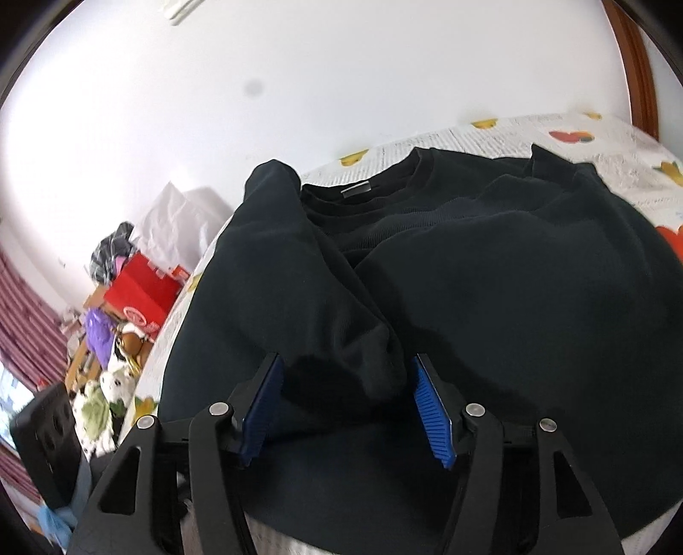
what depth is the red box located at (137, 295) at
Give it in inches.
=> 22.4
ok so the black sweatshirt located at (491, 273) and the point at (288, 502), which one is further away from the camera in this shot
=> black sweatshirt located at (491, 273)
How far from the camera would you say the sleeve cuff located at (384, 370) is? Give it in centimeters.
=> 11.1
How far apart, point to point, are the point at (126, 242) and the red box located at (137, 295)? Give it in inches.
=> 6.7
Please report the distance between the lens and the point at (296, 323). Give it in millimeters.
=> 136
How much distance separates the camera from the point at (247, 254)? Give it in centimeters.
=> 17.1
